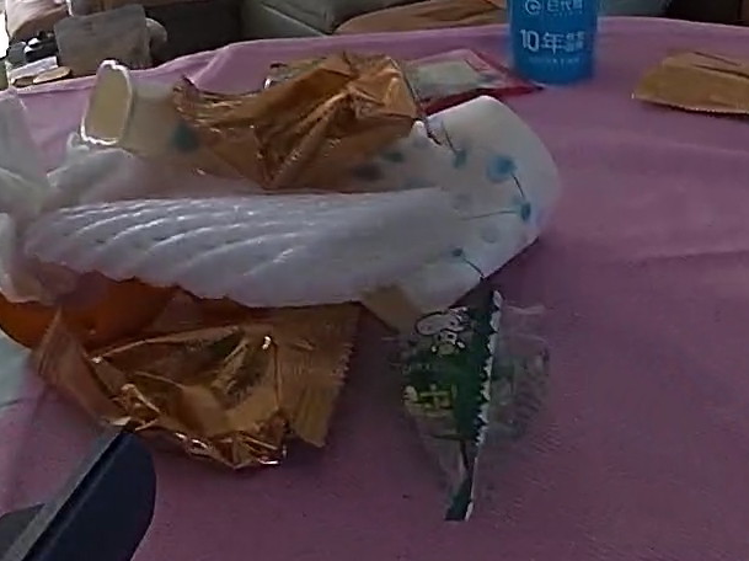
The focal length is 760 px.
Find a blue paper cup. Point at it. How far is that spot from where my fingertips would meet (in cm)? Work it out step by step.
Where the fingertips would meet: pixel (463, 433), depth ≈ 12.9 cm
Blue paper cup: pixel (549, 10), depth ≈ 40.2 cm
Forward = object depth - fingertip depth = 40.2 - 12.9 = 27.3 cm
Right of the fingertips ≈ 5.0 cm
Down from the fingertips ≈ -15.5 cm
Total distance = √(forward² + right² + down²) = √(27.3² + 5.0² + (-15.5)²) = 31.8 cm
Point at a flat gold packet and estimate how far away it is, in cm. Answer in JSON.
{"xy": [715, 84], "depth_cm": 37.8}
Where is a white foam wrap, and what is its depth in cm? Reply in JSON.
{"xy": [253, 250], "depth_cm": 16.2}
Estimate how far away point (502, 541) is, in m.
0.16
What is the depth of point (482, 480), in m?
0.18
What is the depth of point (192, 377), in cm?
20.3
